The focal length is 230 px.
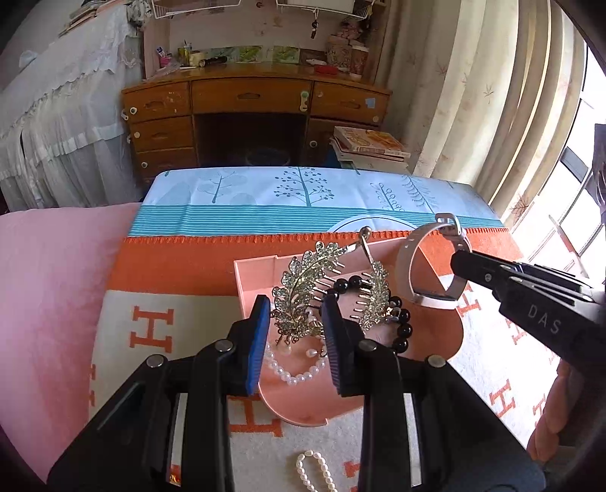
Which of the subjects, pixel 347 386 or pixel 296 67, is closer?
pixel 347 386

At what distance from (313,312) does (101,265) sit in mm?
443

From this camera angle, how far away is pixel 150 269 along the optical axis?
0.708ft

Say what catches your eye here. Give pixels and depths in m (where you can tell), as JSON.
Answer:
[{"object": "black bead bracelet", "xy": [403, 325]}, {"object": "pink tray", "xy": [450, 333], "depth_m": 0.166}, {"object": "white watch", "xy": [416, 260]}, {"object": "wooden desk", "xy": [249, 110], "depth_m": 0.843}, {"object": "pink cloth", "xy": [49, 287]}, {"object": "white pearl bracelet", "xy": [291, 372]}]

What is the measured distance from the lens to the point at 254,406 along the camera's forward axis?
0.146 metres

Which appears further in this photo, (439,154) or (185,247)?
(439,154)

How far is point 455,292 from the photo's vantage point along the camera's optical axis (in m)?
0.141

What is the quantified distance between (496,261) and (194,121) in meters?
1.068

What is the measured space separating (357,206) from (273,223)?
0.409 ft

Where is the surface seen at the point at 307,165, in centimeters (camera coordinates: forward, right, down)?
(106.7, 5.0, -33.8)

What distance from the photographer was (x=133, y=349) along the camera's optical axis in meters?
0.157

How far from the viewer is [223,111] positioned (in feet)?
2.728

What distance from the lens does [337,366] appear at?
7.3 cm

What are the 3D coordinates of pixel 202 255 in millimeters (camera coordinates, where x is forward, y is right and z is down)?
(237, -102, 19)

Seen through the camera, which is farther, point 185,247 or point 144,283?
point 185,247

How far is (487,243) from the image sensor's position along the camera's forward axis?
0.992 ft

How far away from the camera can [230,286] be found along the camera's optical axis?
0.218 m

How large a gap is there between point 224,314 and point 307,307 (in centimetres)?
10.3
